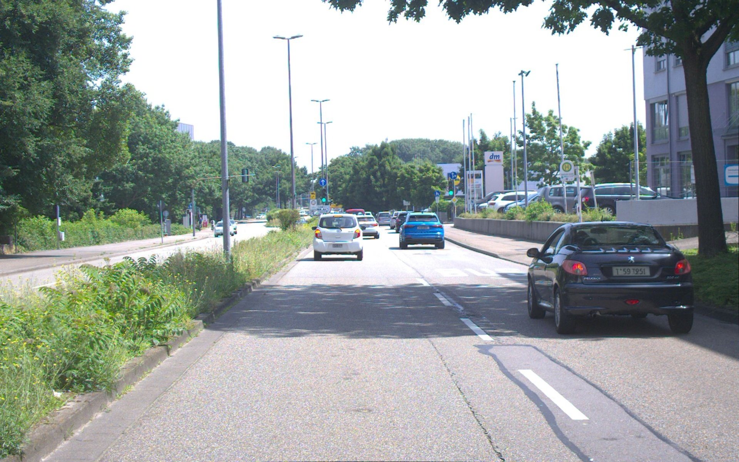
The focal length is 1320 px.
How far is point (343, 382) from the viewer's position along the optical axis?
11.7 meters

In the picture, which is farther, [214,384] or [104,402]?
[214,384]

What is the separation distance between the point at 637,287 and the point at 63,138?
45459 mm

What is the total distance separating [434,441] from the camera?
8.66 metres

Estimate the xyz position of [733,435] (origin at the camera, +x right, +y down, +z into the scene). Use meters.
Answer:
(2.47, 1.40, 8.90)

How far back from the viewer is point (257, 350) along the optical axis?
14.3m

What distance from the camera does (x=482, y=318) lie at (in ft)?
62.2

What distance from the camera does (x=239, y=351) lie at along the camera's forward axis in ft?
47.1

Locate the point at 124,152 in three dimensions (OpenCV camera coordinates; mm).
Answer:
(-10905, -3284, 59188)

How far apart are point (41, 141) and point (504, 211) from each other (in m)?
33.5

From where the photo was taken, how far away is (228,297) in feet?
67.0

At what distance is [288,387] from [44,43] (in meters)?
46.8

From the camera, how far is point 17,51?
5247 centimetres

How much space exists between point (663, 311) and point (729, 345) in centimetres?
82

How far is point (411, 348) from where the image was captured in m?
14.8

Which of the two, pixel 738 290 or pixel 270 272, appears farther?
pixel 270 272

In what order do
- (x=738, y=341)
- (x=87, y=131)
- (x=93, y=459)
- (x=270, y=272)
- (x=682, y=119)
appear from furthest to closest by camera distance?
(x=682, y=119) → (x=87, y=131) → (x=270, y=272) → (x=738, y=341) → (x=93, y=459)

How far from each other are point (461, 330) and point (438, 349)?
7.82 feet

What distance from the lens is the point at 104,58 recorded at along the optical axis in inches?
2327

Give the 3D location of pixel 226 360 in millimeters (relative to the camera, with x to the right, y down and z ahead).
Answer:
(-1429, 1357, 13393)

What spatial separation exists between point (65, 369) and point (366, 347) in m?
5.57

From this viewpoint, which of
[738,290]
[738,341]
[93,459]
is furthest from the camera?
[738,290]

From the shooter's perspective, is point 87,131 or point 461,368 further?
point 87,131
